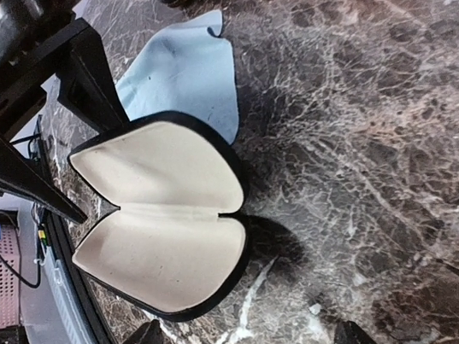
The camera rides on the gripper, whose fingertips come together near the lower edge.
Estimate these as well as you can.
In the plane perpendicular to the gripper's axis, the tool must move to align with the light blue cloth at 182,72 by 4.8 cm left and 7.9 cm up.
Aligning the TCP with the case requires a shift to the left.
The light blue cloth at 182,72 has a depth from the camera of 19.8 cm.
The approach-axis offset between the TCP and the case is 6.7 cm.
